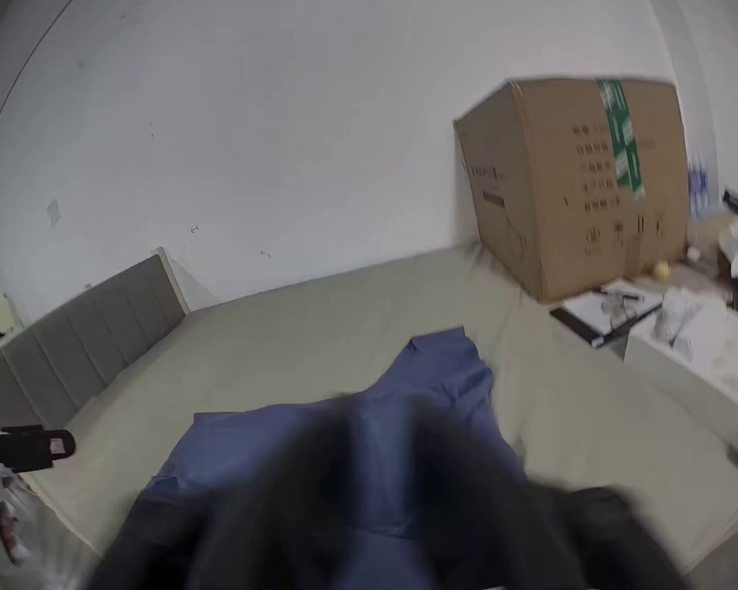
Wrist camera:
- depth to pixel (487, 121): 640mm
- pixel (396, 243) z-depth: 1208mm
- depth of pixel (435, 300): 808mm
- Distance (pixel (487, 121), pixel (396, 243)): 649mm
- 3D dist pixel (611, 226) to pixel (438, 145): 743mm
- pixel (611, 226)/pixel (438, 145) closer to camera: Pixel (611, 226)
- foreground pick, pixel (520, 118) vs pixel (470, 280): Pixel (520, 118)
